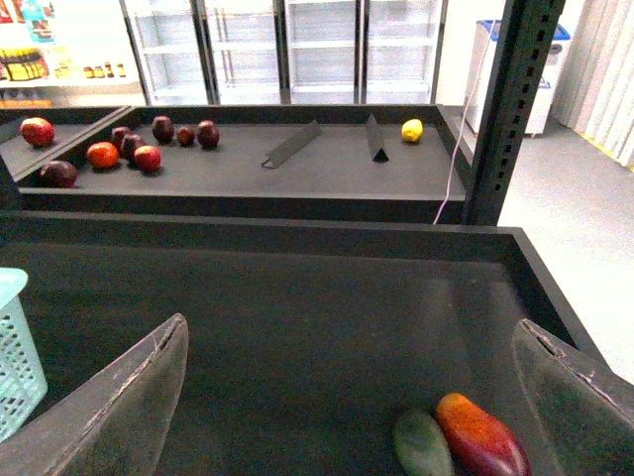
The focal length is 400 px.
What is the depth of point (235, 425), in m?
0.511
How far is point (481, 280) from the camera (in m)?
0.756
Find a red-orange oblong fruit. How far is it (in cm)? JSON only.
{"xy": [482, 445], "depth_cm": 44.1}
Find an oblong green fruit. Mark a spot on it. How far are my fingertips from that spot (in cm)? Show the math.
Where the fingertips would meet: pixel (348, 331), depth ≈ 10.0 cm
Oblong green fruit: pixel (421, 446), depth ≈ 44.3 cm
Forward = object depth - fingertip depth = 44.3 - 10.0 = 34.3 cm
Right of the fingertips ≈ 11.0 cm
Down from the fingertips ≈ 20.8 cm
Distance = √(forward² + right² + down²) = √(34.3² + 11.0² + 20.8²) = 41.6 cm
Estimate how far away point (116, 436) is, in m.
0.070
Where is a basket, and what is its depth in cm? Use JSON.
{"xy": [23, 382], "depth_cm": 49.3}
